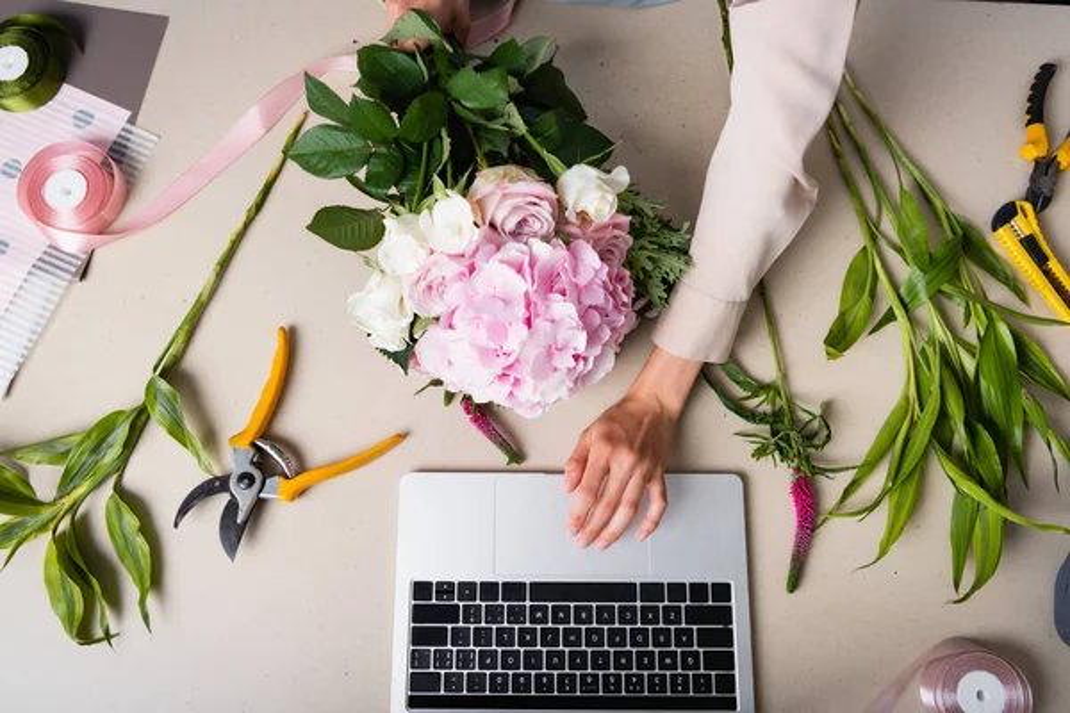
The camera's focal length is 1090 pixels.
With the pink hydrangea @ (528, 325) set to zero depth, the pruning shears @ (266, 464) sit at 216 millimeters.
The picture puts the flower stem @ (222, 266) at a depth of 1041 millimeters.
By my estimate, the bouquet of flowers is 801 millimeters from the camera.
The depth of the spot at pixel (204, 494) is 982 millimeters.
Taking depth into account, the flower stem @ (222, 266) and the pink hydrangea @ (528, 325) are 394 millimeters apart.
